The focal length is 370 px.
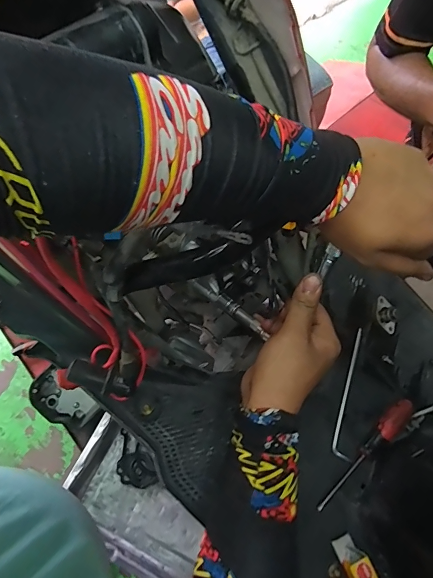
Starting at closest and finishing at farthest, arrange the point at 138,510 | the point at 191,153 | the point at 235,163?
1. the point at 191,153
2. the point at 235,163
3. the point at 138,510

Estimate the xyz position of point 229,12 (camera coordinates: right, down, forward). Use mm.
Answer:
(13, -300, 387)

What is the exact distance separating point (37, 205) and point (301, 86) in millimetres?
376

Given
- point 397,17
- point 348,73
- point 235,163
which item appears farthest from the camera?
point 348,73

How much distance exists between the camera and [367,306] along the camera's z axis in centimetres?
51.5

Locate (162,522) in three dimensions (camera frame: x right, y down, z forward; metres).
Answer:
(-0.092, 0.389, 0.627)

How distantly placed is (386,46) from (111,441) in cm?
81.6

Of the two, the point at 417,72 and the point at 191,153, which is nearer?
the point at 191,153

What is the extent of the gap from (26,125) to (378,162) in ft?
0.774

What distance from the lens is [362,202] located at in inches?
10.68

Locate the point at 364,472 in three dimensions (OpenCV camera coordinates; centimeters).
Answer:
(17.1, 21.1, 43.9)

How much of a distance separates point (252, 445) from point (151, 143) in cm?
26.6

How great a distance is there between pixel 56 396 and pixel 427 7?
2.872 ft

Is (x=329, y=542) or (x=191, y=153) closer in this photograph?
(x=191, y=153)

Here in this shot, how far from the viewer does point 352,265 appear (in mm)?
532

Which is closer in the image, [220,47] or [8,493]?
[8,493]

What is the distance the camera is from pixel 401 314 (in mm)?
518

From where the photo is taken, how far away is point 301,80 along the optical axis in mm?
413

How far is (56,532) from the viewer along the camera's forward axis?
298 millimetres

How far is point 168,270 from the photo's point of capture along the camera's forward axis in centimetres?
31.7

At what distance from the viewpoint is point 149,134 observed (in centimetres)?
16.2

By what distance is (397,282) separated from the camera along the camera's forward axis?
0.540m

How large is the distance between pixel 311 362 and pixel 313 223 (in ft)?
0.411
